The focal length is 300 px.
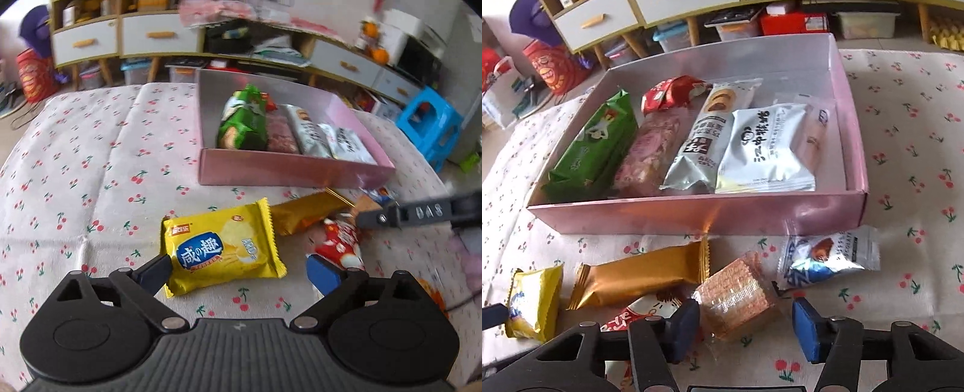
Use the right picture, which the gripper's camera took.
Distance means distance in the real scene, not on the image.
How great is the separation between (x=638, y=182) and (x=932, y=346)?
20.0cm

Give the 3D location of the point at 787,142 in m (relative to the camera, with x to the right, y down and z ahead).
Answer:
(0.038, -0.033, 0.176)

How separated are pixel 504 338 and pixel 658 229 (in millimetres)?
192

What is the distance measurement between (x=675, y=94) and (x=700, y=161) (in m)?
0.095

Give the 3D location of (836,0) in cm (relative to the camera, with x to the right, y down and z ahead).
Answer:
(34.3, -64.7, 77.3)

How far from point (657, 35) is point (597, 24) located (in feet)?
0.838

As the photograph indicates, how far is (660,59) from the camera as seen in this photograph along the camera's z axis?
0.990ft

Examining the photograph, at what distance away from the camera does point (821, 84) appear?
0.873 feet

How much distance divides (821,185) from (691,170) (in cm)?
8.9

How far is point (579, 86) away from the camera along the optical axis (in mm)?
1306

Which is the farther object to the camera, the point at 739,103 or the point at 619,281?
the point at 739,103

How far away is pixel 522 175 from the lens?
1.136 ft

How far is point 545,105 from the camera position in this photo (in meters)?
1.355

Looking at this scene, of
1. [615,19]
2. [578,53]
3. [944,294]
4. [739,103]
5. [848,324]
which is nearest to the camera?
[848,324]

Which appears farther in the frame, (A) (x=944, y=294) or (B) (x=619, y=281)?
(B) (x=619, y=281)

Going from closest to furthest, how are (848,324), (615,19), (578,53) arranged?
1. (848,324)
2. (615,19)
3. (578,53)

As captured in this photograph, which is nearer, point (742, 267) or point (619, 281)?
point (742, 267)

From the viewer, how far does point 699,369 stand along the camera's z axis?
152mm

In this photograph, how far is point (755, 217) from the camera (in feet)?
0.574

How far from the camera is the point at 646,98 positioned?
277 mm

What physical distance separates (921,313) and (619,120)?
25.5cm

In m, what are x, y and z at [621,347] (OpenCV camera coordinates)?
(-0.032, 0.045, 0.080)

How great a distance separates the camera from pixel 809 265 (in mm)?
154
